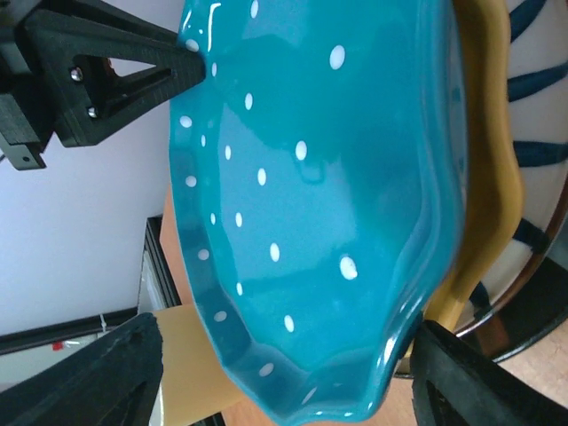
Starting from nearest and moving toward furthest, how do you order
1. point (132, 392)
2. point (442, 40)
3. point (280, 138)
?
point (442, 40) → point (132, 392) → point (280, 138)

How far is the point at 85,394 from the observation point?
0.06 meters

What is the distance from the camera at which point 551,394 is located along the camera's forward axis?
127 mm

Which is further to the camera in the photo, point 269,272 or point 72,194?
point 72,194

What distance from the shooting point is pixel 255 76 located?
15.3 cm

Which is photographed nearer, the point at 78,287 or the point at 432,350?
the point at 432,350

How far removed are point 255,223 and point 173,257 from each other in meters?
0.41

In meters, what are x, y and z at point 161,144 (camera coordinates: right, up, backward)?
(-0.200, 0.110, -0.570)

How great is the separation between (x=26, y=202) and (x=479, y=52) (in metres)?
0.63

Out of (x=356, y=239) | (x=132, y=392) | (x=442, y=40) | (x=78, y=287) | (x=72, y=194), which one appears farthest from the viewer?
(x=78, y=287)

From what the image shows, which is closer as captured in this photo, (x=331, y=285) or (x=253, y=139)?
(x=331, y=285)

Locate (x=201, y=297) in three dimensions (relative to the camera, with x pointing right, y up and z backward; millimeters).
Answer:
(-46, -49, -197)

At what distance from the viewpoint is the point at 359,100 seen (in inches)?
4.16

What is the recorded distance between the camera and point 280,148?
143 mm

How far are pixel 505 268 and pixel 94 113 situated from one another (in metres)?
0.21

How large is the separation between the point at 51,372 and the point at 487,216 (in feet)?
0.34

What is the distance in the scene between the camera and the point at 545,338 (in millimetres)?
126

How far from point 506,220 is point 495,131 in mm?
23

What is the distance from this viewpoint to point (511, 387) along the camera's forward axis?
0.06 metres

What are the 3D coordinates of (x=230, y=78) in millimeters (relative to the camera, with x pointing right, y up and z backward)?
(-27, 66, -173)

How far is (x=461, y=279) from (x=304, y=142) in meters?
0.07

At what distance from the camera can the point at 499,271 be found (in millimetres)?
107

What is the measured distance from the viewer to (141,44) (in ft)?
0.58
